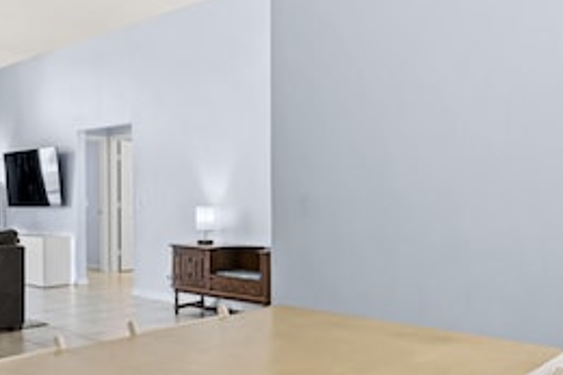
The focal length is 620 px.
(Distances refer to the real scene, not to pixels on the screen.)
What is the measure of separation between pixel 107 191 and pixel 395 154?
6.49m

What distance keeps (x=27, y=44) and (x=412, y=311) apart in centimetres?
732

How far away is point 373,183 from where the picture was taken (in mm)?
3141

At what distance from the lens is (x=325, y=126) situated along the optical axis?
3326 millimetres

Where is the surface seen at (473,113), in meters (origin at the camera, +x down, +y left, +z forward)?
(-0.32, -0.81, 2.84)

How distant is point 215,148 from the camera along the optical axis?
6.54 meters

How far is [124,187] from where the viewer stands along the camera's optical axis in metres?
8.89

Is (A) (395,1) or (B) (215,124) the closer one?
(A) (395,1)

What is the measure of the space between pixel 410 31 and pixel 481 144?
64cm

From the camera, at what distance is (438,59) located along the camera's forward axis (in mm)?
2940

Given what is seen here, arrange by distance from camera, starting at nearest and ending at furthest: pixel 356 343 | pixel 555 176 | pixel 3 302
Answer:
pixel 356 343, pixel 555 176, pixel 3 302

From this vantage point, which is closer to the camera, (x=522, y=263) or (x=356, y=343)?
(x=356, y=343)

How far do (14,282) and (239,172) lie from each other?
8.15ft

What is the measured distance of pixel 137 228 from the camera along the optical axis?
741 cm

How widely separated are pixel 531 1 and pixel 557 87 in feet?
1.22

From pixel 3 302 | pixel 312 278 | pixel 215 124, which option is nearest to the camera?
pixel 312 278

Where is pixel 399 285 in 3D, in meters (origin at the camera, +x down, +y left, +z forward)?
(0.47, -0.54, 3.05)

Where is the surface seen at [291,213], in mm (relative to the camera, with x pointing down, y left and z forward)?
(148, -33, 3480)

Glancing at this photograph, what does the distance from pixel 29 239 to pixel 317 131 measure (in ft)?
18.8

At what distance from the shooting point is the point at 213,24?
6.59 meters

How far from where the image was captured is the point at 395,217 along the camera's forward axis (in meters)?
3.07

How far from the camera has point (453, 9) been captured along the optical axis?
114 inches

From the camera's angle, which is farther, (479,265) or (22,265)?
(22,265)
